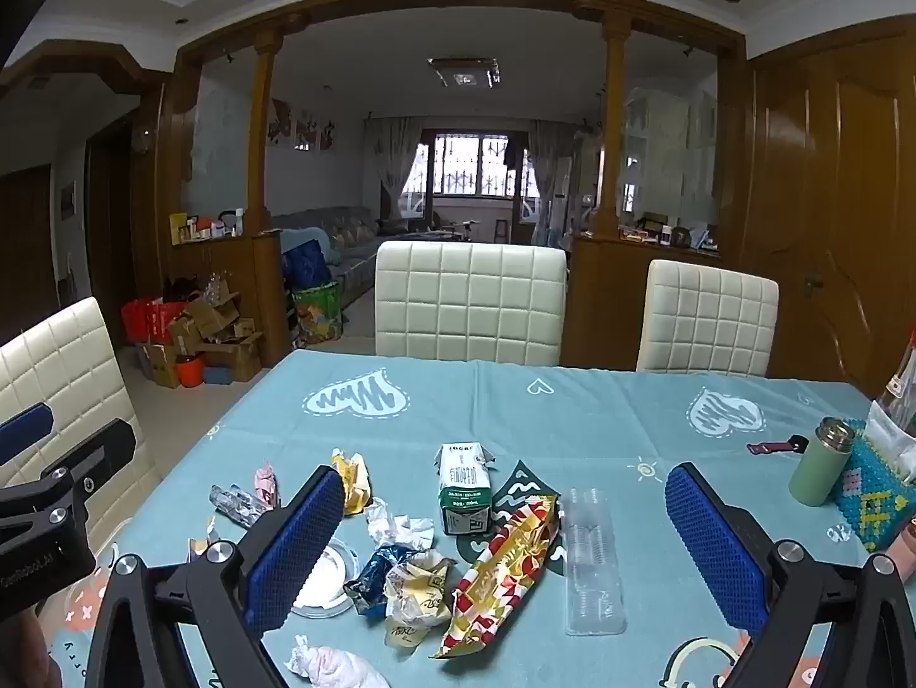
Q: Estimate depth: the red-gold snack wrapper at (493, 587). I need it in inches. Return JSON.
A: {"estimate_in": 11.0}
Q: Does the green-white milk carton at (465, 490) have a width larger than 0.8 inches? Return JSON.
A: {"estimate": true}
